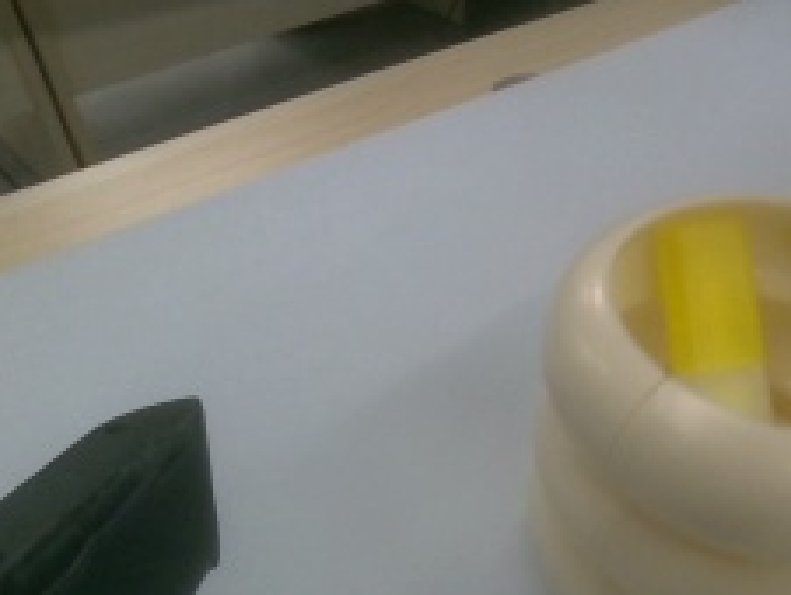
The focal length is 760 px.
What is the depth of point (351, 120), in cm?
45.7
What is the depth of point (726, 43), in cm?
48.9
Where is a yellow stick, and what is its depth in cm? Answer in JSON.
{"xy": [705, 309], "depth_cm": 19.6}
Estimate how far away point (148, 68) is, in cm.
139.6
